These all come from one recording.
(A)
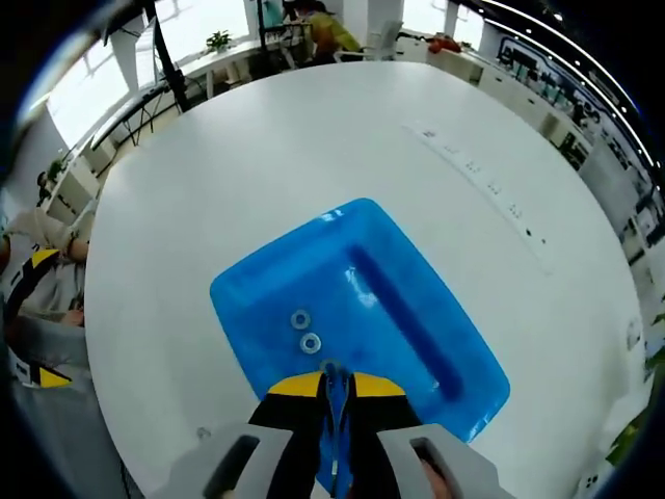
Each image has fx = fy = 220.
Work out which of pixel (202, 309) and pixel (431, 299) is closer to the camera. Pretty sure it's pixel (431, 299).
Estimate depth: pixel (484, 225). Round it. Pixel (484, 225) sits about 8in away.
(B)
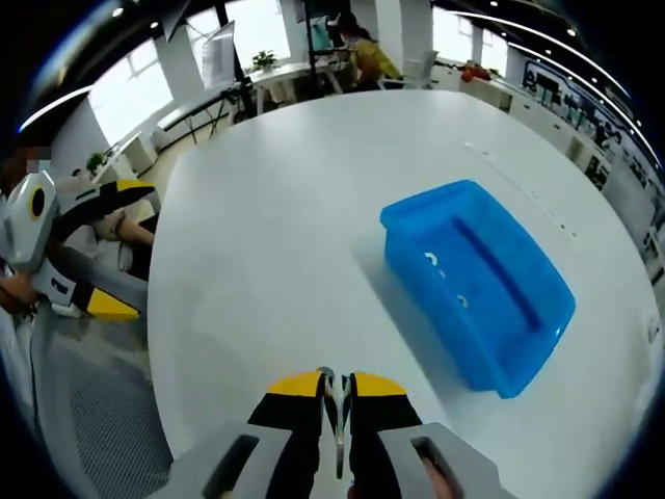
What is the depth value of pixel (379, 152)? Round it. Pixel (379, 152) sits about 12in away.
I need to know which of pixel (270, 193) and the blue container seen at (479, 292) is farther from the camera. Pixel (270, 193), it's more distant.
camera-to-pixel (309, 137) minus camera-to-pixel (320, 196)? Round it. I'd say 4in.
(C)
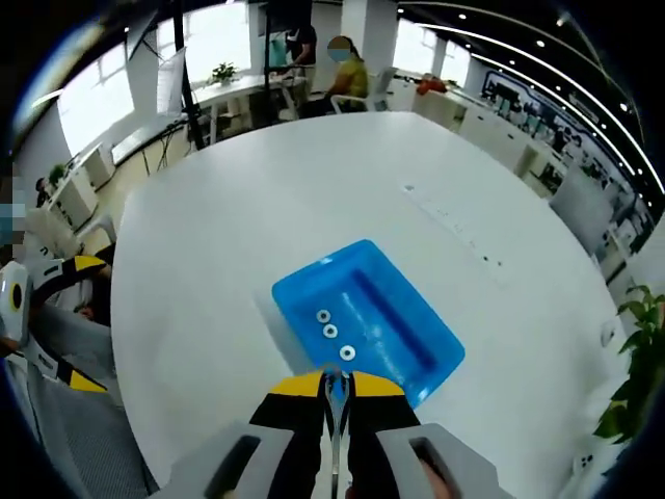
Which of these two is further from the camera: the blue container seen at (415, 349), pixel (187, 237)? Pixel (187, 237), I'd say.
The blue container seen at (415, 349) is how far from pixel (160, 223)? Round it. Approximately 19in.
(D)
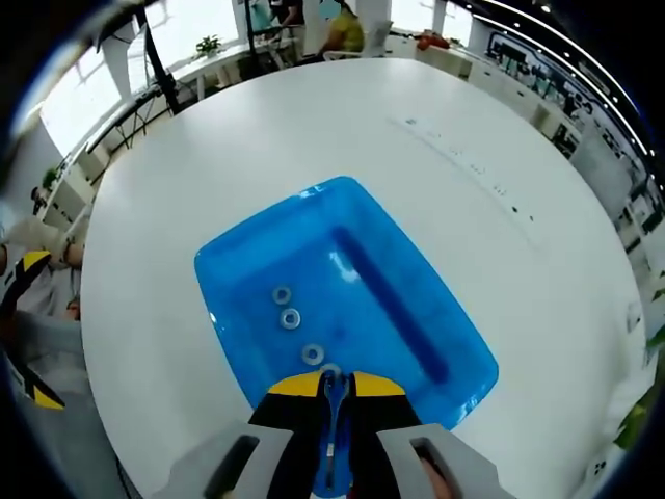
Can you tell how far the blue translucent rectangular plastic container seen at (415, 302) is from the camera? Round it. I'd estimate 6in.
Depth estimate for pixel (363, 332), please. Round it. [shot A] That's 6in.
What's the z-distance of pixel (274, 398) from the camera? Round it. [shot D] Around 3in.
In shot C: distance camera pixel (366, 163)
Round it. Looks like 18in.
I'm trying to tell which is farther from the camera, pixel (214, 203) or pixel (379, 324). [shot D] Pixel (214, 203) is the more distant one.
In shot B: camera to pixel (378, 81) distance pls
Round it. Approximately 51in.
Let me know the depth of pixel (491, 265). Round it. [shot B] 7in or so.
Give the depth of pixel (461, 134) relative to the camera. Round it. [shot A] That's 11in.
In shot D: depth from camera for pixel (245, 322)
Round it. 6in, roughly.
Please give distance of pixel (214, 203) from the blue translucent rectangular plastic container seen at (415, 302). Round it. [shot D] The distance is about 9in.
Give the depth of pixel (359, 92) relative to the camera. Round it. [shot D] Close to 13in.
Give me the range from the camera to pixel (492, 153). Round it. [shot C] Depth: 66in.
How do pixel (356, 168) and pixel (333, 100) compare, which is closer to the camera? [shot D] I'd say pixel (356, 168).
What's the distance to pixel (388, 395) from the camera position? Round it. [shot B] Somewhere near 3in.
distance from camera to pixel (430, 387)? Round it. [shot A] Roughly 5in.
